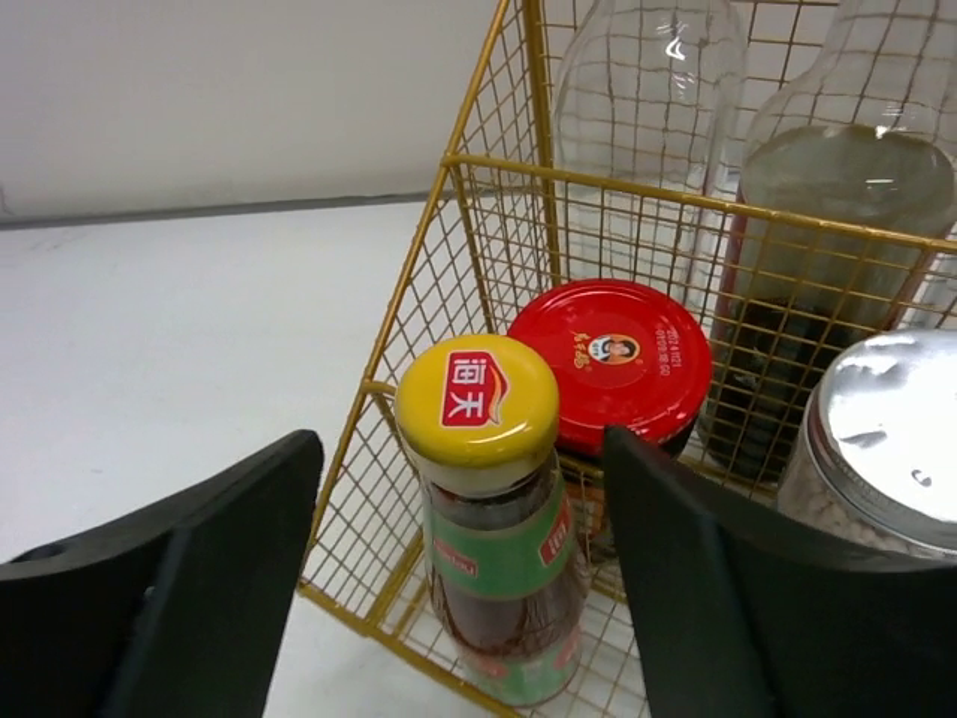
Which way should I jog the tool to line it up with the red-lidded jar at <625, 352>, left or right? Right.
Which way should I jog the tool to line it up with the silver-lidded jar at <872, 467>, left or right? Right.
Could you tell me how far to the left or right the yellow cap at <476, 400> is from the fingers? Right: 0.4 cm.
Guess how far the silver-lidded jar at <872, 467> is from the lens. 13.8 cm.
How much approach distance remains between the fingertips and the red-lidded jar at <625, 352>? 4.3 cm.
